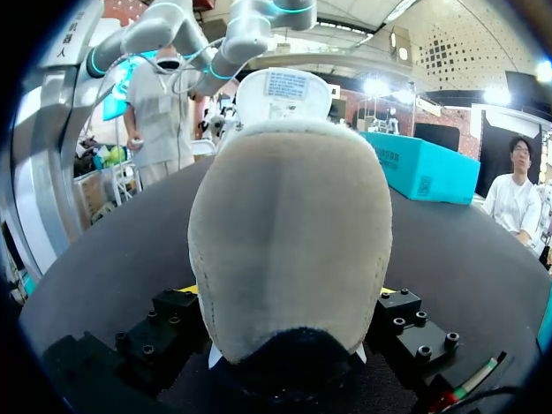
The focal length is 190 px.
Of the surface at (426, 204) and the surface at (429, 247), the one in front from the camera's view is the surface at (429, 247).
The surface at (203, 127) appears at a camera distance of 3.860 meters.
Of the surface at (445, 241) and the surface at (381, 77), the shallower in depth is the surface at (445, 241).
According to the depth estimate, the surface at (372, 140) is 0.522 meters from the camera.
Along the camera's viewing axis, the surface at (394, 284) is 0.136 meters out.
